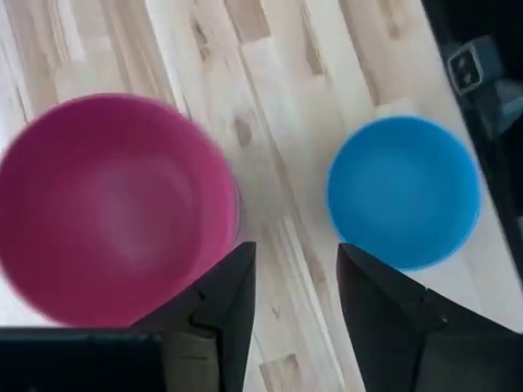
To retreat from the blue bowl located at x=402, y=185, should a gripper at the image's centre head right or left in the picture?
Left

To set a cup down as far from the red bowl located at x=92, y=244 as possible, which side of the image should it go on, right or left?
Right

